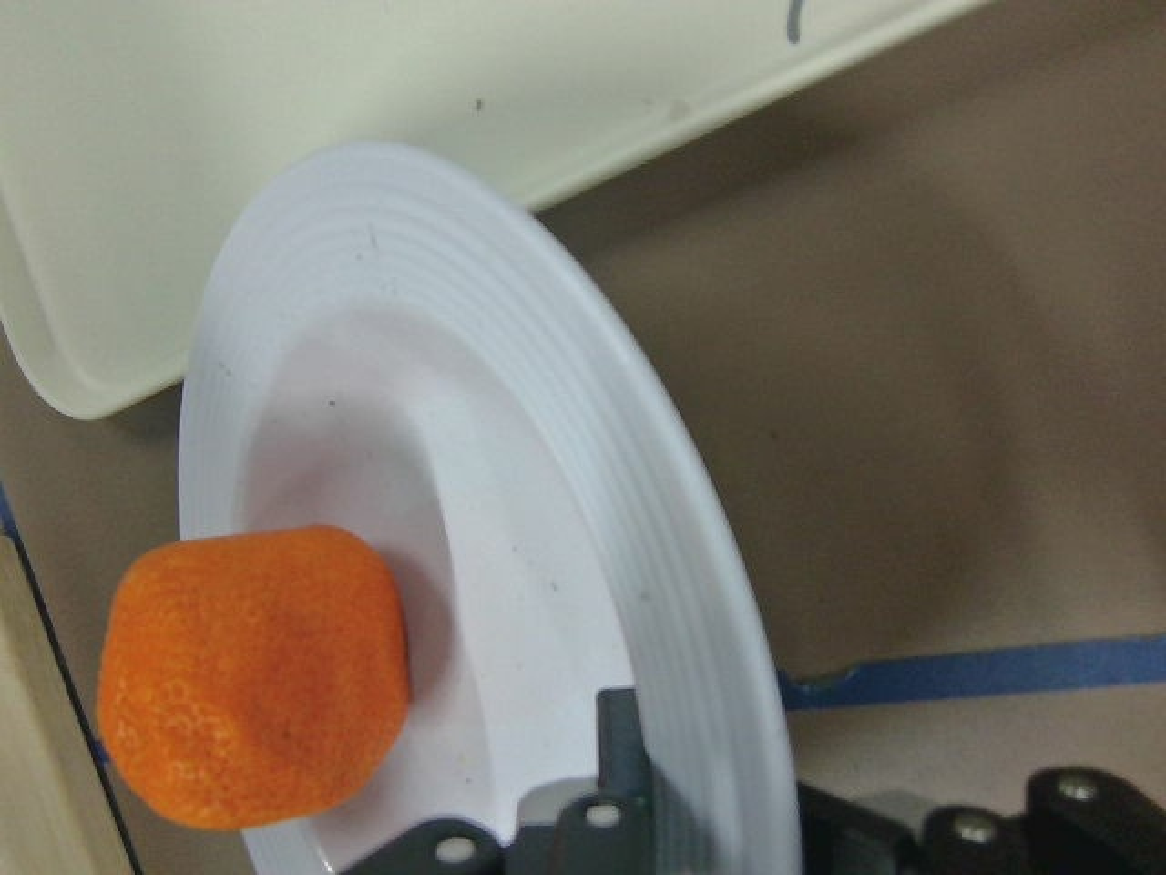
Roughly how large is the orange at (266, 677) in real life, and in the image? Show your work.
Real size ≈ 6.2 cm
Edge pixels: (99, 697), (405, 662)
Size in pixels = √((405 - 99)² + (697 - 662)²) = 308 px
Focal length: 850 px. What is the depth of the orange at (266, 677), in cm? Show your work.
Depth = focal length × real size / size in pixels = 850 × 6.2 / 308 = 17.1 cm
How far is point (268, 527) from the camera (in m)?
0.223
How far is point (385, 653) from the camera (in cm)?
19.3
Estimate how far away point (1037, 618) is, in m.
0.167
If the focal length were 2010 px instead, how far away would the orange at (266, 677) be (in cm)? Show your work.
Depth = focal length × real size / size in pixels = 2010 × 6.2 / 308 = 40.5 cm
